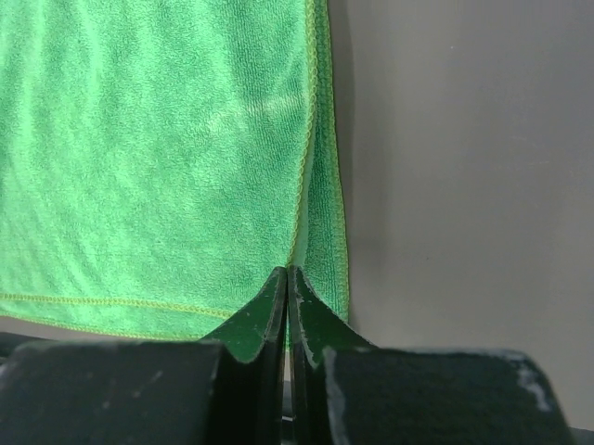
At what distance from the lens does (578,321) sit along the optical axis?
0.147m

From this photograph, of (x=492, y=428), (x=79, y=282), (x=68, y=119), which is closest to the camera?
(x=492, y=428)

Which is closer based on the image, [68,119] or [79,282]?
[68,119]

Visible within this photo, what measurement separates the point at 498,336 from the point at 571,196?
6.6 cm

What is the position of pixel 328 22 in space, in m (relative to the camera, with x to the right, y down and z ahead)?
(0.013, -0.087, 0.155)

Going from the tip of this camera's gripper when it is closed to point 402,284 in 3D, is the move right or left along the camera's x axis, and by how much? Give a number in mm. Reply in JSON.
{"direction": "right", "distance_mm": 53}

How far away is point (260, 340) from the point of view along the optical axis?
77 millimetres

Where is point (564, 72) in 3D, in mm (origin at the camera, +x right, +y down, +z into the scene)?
(98, -56, 131)

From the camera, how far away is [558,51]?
131 millimetres

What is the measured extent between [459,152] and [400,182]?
0.087ft

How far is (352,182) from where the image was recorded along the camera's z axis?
166 millimetres

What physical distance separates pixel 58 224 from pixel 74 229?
0.014 metres

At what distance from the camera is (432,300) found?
0.543ft

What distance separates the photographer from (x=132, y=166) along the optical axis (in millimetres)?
201

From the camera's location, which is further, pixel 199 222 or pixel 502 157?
pixel 199 222

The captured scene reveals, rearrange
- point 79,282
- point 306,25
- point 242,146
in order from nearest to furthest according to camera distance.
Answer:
1. point 306,25
2. point 242,146
3. point 79,282

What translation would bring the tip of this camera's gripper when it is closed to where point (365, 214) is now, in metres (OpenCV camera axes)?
(0.035, -0.025, 0.019)

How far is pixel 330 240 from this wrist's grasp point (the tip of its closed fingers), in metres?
0.034

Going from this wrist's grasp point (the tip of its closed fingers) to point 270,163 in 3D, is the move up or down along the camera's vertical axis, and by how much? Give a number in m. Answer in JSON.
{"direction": "up", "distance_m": 0.050}

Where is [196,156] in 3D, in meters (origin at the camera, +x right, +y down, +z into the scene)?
(-0.052, -0.036, 0.187)

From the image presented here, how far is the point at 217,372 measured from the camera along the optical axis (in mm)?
32

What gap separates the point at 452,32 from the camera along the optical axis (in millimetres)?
140

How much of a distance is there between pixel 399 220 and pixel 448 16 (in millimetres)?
83

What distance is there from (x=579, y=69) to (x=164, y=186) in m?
0.189

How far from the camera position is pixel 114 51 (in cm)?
18.8

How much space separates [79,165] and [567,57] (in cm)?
24.4
